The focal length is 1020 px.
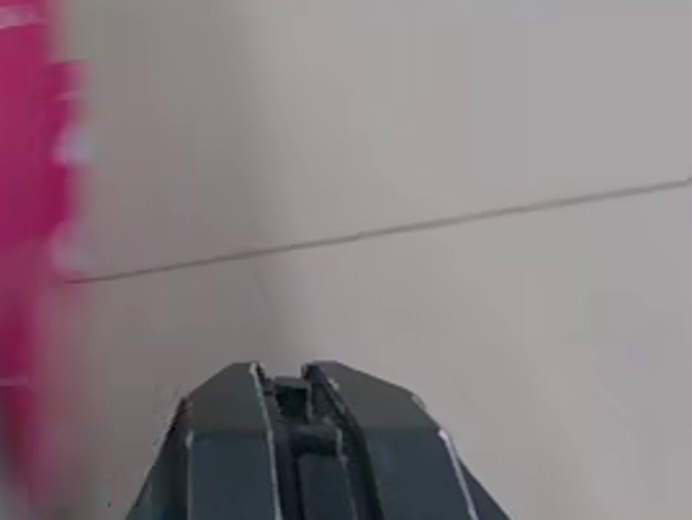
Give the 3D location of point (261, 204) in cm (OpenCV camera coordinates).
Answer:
(-1.5, -0.9, 17.2)

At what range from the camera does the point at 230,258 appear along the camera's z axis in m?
0.165

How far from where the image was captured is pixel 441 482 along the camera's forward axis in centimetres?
7.1

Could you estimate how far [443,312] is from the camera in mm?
163

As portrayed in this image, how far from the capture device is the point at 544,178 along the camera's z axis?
178 millimetres

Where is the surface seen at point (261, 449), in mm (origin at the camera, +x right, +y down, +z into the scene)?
(-6, 14, 72)

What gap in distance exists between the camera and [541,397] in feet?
0.505

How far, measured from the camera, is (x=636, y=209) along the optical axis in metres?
0.174

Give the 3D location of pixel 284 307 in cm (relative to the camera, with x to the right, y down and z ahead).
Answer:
(-1.0, 0.8, 16.2)

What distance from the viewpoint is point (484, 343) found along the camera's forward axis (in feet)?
0.522

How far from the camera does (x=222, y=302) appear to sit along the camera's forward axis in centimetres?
16.1

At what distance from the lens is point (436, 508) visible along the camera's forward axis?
69mm
